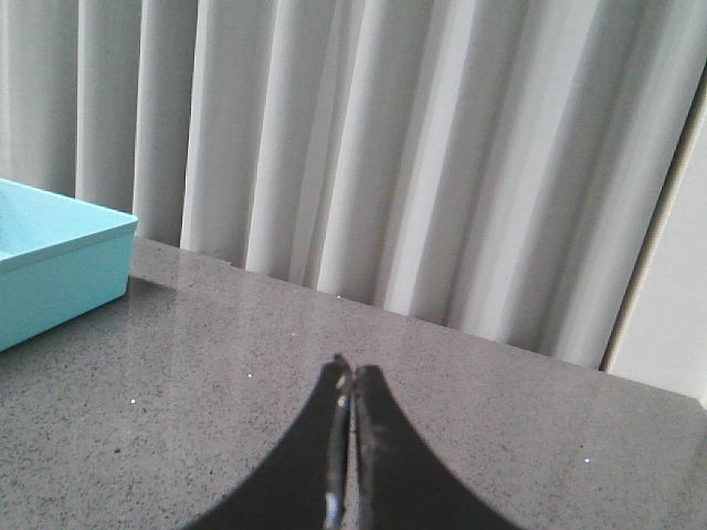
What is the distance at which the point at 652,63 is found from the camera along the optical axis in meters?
0.646

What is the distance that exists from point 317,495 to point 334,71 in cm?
74.3

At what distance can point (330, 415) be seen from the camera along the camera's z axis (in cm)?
8.9

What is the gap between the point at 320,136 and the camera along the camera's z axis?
78.5 centimetres

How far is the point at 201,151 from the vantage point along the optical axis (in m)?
0.809

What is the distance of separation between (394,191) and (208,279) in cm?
29.7

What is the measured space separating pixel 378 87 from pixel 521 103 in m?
0.186

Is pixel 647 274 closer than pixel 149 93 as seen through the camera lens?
Yes

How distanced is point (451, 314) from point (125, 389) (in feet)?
1.498

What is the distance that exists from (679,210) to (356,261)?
1.367 feet

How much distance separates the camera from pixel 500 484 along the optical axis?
0.474m

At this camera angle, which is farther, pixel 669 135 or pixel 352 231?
pixel 352 231

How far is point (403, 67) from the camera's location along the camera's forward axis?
71.6cm

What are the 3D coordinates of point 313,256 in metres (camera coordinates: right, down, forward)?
(-0.068, 0.005, 0.829)

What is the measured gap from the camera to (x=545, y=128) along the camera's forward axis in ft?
2.216

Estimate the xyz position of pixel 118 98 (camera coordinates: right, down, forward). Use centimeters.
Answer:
(-36.6, -23.6, 83.5)

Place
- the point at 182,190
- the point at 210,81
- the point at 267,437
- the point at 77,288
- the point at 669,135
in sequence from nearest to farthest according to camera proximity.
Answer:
the point at 267,437 → the point at 77,288 → the point at 669,135 → the point at 210,81 → the point at 182,190

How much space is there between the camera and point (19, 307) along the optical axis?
528mm

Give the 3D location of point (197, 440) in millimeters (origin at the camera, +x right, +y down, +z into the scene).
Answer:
(-137, 159, 463)

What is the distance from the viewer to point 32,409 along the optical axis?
1.522 feet

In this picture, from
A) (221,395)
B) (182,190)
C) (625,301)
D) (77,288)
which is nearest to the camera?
(221,395)

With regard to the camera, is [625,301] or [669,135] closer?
[669,135]

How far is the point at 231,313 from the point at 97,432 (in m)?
0.259
